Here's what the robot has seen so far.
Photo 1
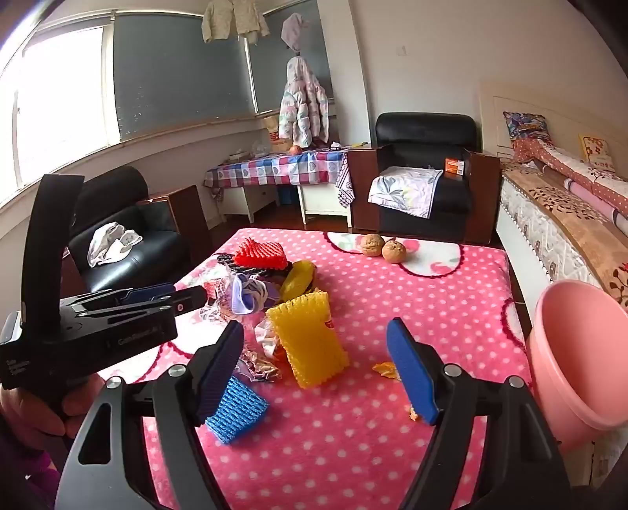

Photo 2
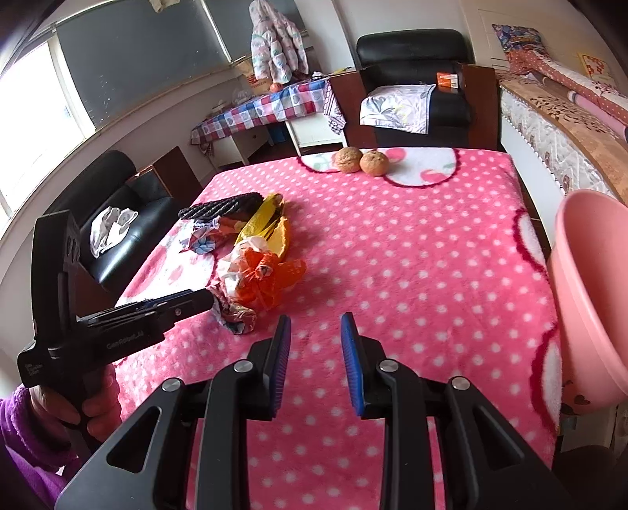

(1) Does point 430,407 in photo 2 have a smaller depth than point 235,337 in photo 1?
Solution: yes
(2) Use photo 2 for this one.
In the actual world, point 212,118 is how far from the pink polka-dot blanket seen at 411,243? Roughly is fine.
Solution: 2.1 meters
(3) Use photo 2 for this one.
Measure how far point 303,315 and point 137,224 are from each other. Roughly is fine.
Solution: 1.2 meters
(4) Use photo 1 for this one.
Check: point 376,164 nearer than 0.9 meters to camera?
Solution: no
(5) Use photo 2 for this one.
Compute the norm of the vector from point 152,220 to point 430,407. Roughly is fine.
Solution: 1.2 meters
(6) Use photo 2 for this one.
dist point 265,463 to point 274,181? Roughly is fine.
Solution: 0.4 meters
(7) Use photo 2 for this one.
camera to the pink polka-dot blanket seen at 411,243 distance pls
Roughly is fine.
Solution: 0.2 meters
